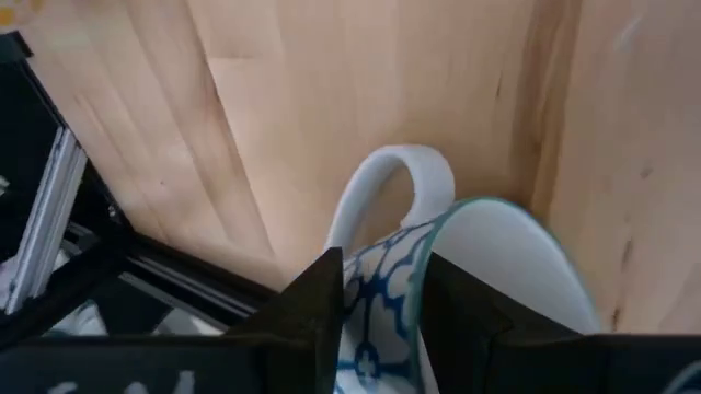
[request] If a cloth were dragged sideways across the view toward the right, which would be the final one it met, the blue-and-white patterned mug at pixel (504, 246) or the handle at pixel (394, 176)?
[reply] the blue-and-white patterned mug
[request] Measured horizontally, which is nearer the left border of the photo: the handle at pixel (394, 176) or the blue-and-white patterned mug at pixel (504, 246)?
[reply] the handle
